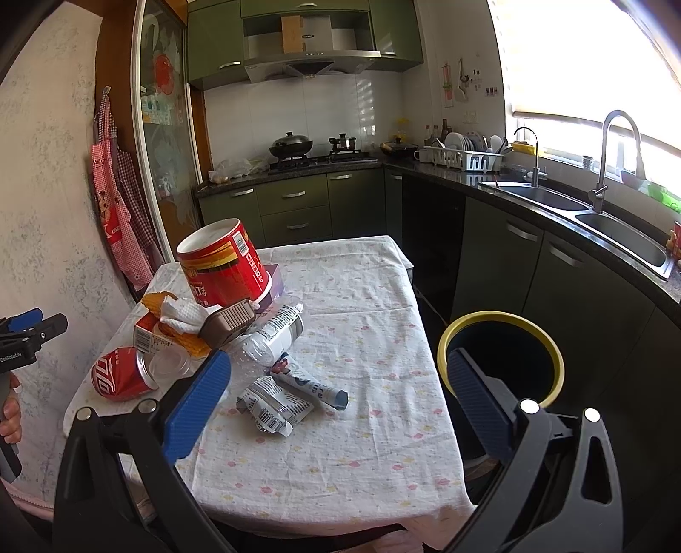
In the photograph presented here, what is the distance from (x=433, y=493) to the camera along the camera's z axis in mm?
166

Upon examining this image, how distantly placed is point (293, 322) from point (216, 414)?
0.156 meters

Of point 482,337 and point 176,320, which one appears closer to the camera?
point 176,320

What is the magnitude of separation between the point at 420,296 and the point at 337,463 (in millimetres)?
1410

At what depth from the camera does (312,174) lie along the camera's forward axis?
1.579 meters

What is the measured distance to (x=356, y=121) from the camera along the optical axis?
1.895 m

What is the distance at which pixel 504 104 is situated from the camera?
1000 millimetres

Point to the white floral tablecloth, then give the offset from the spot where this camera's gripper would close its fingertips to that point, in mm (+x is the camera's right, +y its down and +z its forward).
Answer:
(370, 298), offset (55, -4, 311)

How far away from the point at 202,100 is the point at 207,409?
2352 mm

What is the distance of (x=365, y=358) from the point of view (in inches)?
12.87

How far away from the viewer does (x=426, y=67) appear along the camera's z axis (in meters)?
1.401

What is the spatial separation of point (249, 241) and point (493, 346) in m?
0.477

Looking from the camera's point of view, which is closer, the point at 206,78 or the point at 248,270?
the point at 248,270

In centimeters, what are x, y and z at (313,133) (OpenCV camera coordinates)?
(-19.8, -118.1, 188.9)

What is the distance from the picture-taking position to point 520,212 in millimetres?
633

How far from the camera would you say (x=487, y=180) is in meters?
0.954

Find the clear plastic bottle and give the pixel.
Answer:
(277, 332)

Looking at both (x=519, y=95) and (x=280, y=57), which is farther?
(x=280, y=57)

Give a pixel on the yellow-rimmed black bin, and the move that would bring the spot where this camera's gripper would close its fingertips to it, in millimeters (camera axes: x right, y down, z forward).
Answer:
(502,357), offset (325, 120, 297)

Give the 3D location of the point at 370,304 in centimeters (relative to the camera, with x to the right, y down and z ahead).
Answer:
(5.4, 4.2, 42.4)
